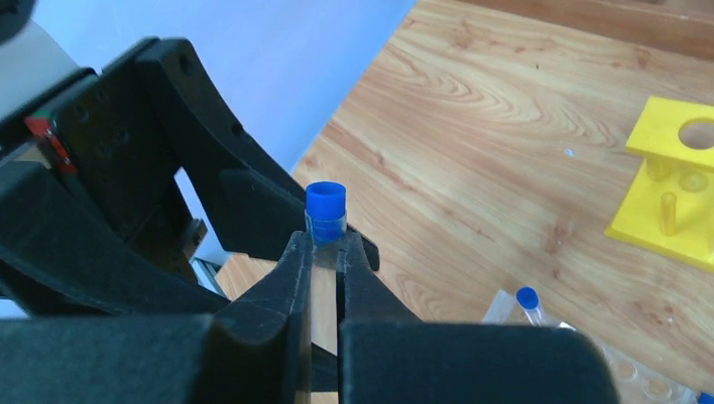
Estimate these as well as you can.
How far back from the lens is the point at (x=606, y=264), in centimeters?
Around 34.7 cm.

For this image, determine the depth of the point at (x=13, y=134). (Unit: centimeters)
Around 12.0 cm.

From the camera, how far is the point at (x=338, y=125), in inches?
Around 22.2 in.

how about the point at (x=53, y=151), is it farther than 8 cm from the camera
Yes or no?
Yes.

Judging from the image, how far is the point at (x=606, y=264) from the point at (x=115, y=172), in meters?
Around 0.350 m.

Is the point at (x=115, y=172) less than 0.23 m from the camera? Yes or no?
Yes.

